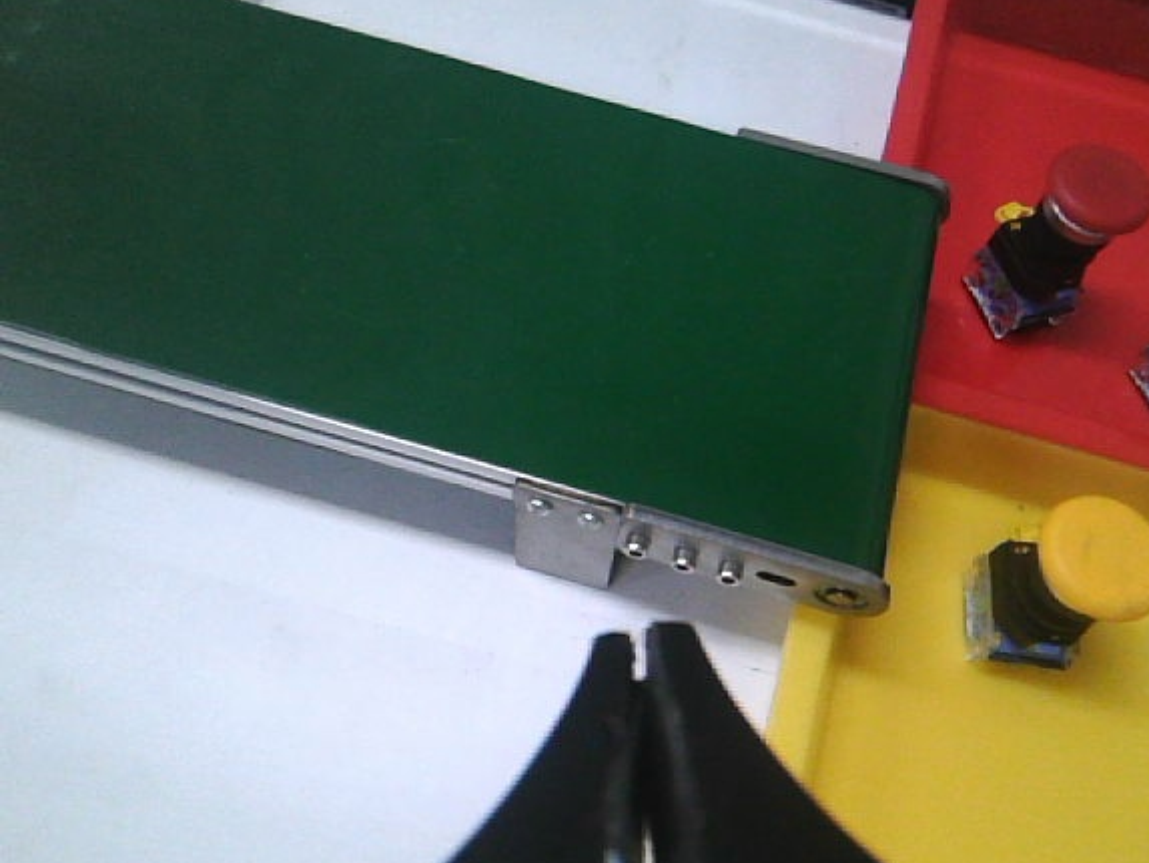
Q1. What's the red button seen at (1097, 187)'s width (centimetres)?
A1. I'd say 3.7 cm.

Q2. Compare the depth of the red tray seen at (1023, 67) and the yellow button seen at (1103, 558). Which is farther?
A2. The red tray.

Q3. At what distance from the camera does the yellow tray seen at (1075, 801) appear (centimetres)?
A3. Somewhere near 32.4 cm.

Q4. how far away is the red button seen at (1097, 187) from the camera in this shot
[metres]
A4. It's 0.344 m away.

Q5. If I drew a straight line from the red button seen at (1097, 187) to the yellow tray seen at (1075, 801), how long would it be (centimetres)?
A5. Roughly 20.6 cm.

